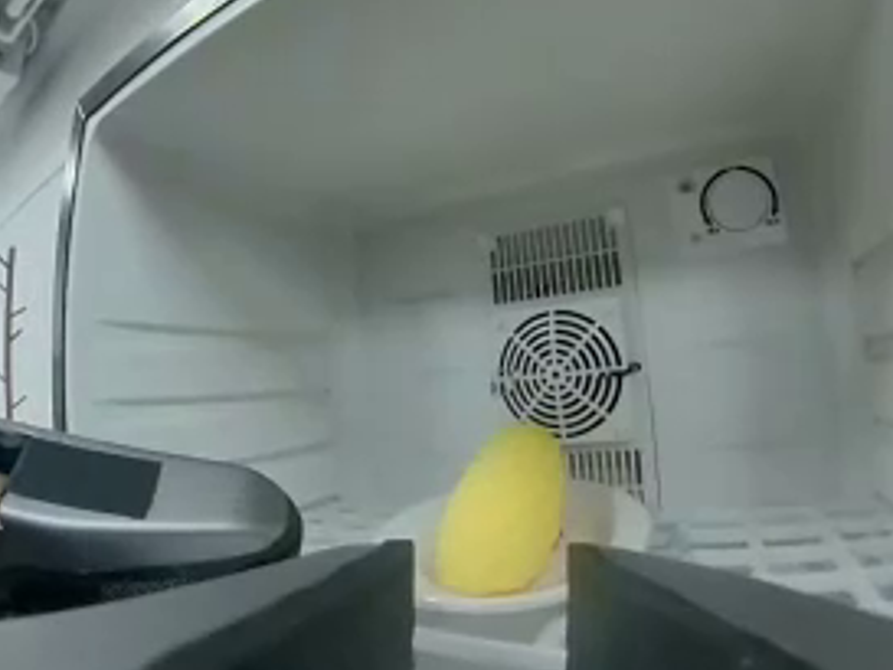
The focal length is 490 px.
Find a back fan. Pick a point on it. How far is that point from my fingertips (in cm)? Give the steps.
Where the fingertips would meet: at (473, 537), depth ≈ 10.7 cm
Back fan: at (564, 367), depth ≈ 28.9 cm
Forward = object depth − fingertip depth = 28.9 − 10.7 = 18.2 cm
Right of the fingertips ≈ 4.3 cm
Down from the fingertips ≈ -1.7 cm
Straight-line distance = √(forward² + right² + down²) = √(18.2² + 4.3² + (-1.7)²) = 18.8 cm
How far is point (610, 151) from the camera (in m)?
0.27
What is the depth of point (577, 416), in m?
0.28
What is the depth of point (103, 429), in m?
0.19
